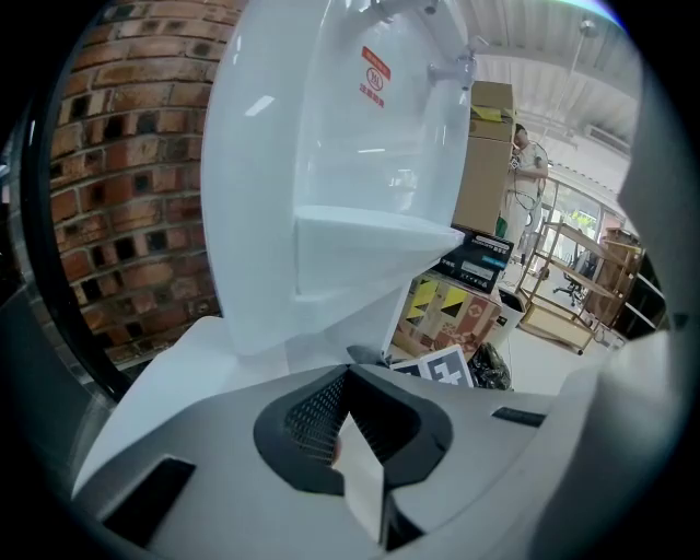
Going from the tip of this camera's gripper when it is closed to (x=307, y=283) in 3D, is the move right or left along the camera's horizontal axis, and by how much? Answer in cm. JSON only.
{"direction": "left", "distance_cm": 2.5}

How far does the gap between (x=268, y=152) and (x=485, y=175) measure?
0.444 meters

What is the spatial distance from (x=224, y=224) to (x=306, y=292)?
0.040 meters

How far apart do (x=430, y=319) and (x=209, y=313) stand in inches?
24.57

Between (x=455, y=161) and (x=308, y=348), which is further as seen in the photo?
(x=308, y=348)

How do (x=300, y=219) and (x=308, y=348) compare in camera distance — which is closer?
(x=300, y=219)

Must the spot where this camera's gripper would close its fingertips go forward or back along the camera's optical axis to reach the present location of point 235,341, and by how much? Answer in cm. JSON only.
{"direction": "back", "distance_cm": 5.4}

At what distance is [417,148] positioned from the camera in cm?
14.1

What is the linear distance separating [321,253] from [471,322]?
0.486m

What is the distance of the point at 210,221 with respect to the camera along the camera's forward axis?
38mm

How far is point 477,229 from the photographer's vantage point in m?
0.320

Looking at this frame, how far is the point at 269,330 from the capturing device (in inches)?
2.46

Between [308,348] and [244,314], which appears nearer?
[244,314]

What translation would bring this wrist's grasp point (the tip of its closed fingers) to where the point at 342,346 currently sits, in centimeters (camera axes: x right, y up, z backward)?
(-2.8, -13.4, -32.1)

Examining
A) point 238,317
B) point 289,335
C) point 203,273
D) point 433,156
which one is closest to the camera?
point 238,317

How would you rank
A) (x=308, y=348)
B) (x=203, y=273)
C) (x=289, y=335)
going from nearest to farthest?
1. (x=289, y=335)
2. (x=203, y=273)
3. (x=308, y=348)

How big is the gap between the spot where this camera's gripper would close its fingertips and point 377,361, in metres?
0.264

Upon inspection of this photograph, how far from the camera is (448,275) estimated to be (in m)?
0.468

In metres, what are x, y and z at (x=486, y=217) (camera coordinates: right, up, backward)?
(0.309, 0.138, -0.300)

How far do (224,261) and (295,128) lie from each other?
4.7 cm

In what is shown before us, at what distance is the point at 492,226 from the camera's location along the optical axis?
0.973 feet

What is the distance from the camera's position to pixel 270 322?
0.202 ft

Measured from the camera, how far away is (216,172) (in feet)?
0.113

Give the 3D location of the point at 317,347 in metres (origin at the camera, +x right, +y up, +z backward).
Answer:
(-0.090, -0.194, -0.434)

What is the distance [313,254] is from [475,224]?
417 mm

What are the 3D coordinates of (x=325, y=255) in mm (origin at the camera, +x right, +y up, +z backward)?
(-10, 9, -63)

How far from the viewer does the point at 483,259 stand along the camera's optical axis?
1.232 ft
